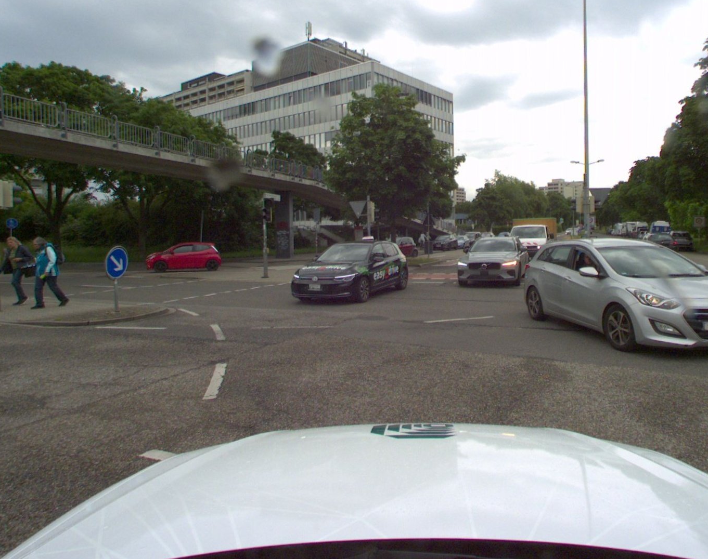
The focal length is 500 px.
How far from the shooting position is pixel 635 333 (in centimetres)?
604

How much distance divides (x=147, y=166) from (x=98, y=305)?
43.6 ft

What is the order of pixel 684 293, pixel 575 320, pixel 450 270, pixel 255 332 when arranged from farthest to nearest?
1. pixel 450 270
2. pixel 255 332
3. pixel 575 320
4. pixel 684 293

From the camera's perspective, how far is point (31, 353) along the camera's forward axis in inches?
298

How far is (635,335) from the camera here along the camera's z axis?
6.03 meters

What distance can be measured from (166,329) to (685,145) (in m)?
34.9

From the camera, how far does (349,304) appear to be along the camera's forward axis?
1181cm

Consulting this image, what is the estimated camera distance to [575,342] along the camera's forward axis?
22.6 feet

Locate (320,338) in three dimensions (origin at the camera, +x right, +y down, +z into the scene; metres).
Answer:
(-0.45, 0.86, 7.82)

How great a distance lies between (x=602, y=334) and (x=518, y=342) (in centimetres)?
116

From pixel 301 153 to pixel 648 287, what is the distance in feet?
139

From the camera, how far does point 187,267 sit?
25522 mm

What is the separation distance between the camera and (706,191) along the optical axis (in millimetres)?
34966

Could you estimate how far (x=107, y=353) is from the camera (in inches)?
289

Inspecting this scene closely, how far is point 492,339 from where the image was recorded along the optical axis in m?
7.25

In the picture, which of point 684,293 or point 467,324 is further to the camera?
point 467,324

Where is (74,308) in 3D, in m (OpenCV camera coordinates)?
(-6.35, 0.59, 12.48)

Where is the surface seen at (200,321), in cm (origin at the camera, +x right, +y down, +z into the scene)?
(-277, 73, 977)

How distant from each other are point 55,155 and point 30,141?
1.27 meters

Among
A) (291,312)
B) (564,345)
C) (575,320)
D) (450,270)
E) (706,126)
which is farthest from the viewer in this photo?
(706,126)

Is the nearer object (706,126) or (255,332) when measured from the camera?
(255,332)

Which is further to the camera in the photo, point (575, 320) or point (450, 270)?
point (450, 270)

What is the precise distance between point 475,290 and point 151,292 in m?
9.81
